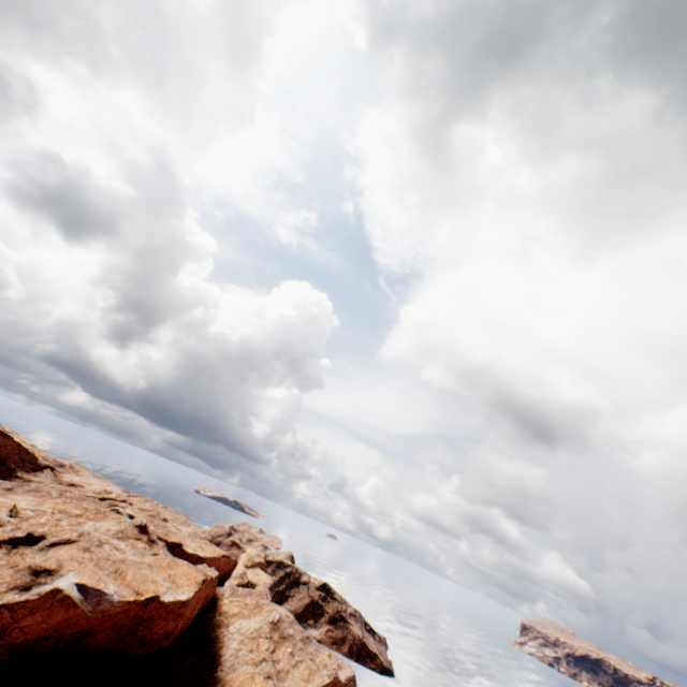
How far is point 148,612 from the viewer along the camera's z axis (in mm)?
36844

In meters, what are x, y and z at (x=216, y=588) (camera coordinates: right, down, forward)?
(-21.92, 42.26, 59.19)

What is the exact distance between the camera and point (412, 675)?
3061 inches

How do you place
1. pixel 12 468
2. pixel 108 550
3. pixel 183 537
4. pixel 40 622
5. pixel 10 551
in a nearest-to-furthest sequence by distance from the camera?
pixel 40 622 < pixel 10 551 < pixel 108 550 < pixel 12 468 < pixel 183 537

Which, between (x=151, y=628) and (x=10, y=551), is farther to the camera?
(x=151, y=628)

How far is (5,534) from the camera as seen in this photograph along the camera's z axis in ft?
117

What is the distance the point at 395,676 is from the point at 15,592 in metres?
77.8

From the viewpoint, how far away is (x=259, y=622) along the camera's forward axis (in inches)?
2130

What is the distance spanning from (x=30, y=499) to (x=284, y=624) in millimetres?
42397

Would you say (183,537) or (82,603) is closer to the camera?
(82,603)

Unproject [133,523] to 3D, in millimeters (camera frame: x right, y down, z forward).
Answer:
(-34518, 29574, 56500)

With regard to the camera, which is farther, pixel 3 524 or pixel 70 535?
pixel 70 535

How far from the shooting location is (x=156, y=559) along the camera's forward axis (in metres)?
45.8

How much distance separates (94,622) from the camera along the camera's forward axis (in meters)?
31.8

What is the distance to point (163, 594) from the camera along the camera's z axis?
128 ft

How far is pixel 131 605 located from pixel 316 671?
89.4 feet

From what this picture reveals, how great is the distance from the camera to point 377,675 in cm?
7012

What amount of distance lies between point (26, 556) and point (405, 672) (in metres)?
82.1

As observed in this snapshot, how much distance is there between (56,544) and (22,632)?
12.6m

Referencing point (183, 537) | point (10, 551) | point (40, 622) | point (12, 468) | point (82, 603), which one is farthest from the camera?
point (183, 537)

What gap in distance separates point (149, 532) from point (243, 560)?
26700 mm

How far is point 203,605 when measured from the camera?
183 feet

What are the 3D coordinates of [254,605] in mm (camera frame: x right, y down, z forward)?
(-14937, 44268, 57938)
